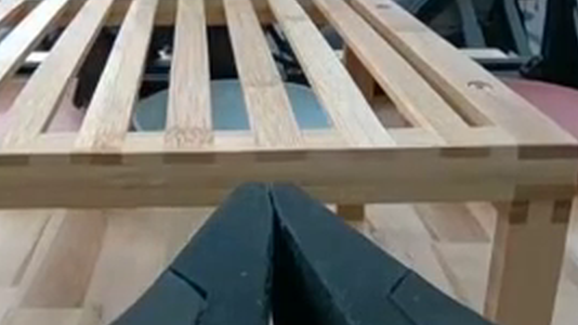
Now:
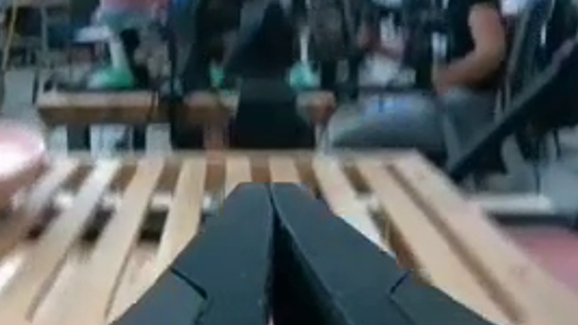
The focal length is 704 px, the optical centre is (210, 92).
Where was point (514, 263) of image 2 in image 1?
[473, 78]
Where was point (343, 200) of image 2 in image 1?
[303, 30]
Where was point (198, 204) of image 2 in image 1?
[149, 33]
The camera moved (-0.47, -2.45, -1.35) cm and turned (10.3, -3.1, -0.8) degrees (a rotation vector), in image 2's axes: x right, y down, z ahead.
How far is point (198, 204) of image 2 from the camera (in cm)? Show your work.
Same point in image 1: (149, 33)
Lens distortion: small
Corrected for the turn = (149, 33) rotated by (-10.3, 3.1, 0.8) degrees = (187, 159)
Disparity in y = 159 - 204 = -45 px
Pixels from centre = 159 - 92 = 67 px
Depth = (focal length × move down - pixels from centre × move ahead) / disparity = (704 × (-2.45) - 67 × (-1.35)) / (-45) = (-1724.8 - (-90.45)) / (-45) = -1634.35 / (-45) = 36.3 cm
